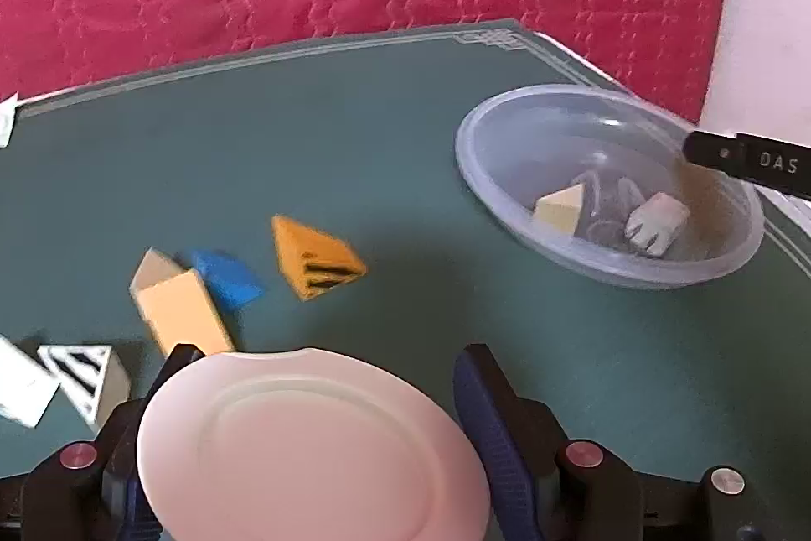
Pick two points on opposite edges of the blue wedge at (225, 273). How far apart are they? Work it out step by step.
Physical size ≈ 3.6 cm
Edge pixels: (211, 251), (246, 306)
Apparent size = √((246 - 211)² + (306 - 251)²) = 65 px
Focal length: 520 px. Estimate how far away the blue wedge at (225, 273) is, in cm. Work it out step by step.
Depth = focal length · physical size / apparent size = 520 · 3.6 / 65 = 28.8 cm
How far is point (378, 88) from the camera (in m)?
0.475
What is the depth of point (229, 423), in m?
0.085
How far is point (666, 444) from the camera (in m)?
0.188
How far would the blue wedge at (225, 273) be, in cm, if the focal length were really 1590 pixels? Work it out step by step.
Depth = focal length · physical size / apparent size = 1590 · 3.6 / 65 = 88.1 cm
